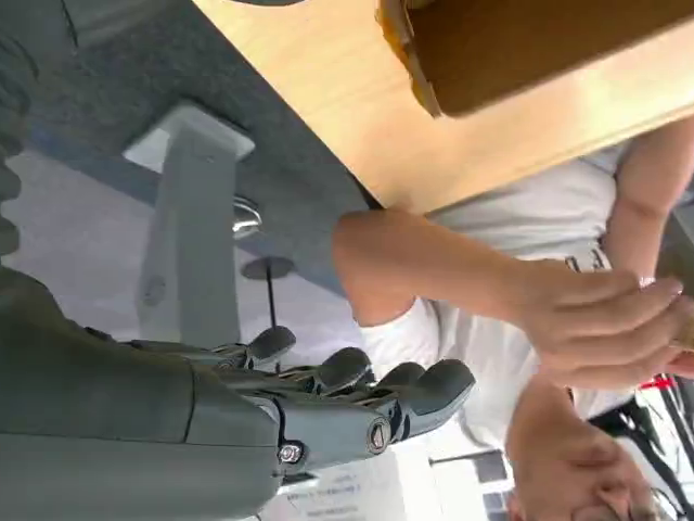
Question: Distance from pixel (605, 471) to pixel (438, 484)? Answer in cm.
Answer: 511.6 centimetres

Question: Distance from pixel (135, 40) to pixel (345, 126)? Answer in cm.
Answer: 98.0 centimetres

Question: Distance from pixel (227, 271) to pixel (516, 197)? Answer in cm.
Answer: 89.2 centimetres

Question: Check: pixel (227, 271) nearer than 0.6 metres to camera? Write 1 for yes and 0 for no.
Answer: 0

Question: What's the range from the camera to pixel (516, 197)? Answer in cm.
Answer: 68.7 centimetres

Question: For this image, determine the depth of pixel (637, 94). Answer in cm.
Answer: 43.2 centimetres

